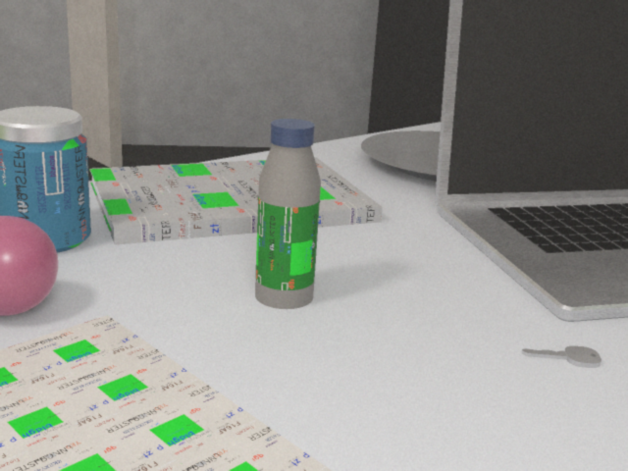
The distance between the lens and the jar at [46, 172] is 60 centimeters.
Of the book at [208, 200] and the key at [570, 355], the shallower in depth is the key.
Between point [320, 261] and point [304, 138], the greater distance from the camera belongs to point [320, 261].
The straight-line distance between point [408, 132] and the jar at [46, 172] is 53 centimeters.
